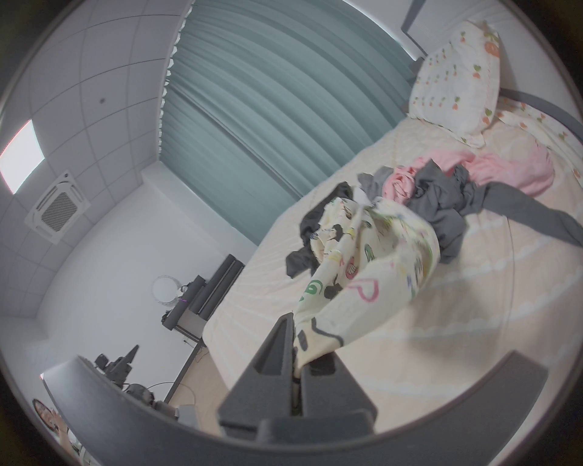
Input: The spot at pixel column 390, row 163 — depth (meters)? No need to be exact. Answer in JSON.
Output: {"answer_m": 0.5}
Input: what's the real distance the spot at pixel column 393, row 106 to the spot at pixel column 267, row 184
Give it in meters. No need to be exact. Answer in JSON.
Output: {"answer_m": 1.6}
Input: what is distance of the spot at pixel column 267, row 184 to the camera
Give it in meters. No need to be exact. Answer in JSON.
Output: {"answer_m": 1.9}
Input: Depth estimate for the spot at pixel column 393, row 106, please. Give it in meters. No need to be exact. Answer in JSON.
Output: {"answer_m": 0.9}
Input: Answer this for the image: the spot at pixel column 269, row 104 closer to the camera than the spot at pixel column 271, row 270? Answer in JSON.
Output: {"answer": false}
